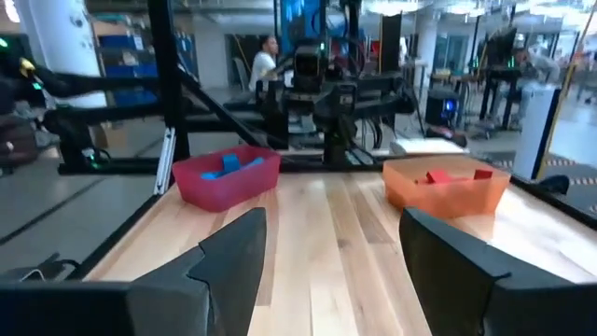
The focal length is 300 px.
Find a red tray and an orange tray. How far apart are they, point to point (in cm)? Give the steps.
Red tray: pixel (226, 177), depth ~ 51.3 cm
Orange tray: pixel (448, 188), depth ~ 48.3 cm
Gap in the image plane ~ 36.4 cm
Depth gap = 51.3 - 48.3 = 3.0 cm
Total distance = sqrt(gap in the image plane**2 + depth gap**2) = sqrt(36.4**2 + 3.0**2) = 36.5 cm
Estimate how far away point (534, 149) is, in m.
2.274
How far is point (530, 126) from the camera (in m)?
2.294
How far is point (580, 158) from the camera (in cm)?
345.2
